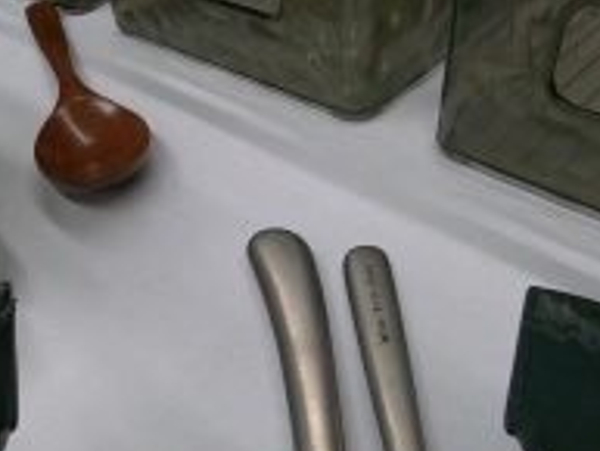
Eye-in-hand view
The depth of the point at (x=1, y=262) is 210 millimetres.
The point at (x=533, y=178) sits 217 millimetres from the camera.
The distance between the lens and the point at (x=234, y=275) is 201 millimetres.
Relative to the camera, the point at (x=278, y=262) sits at a depth of 197 millimetres.
Judging by eye, the point at (x=82, y=69) is 300 millimetres from the camera.
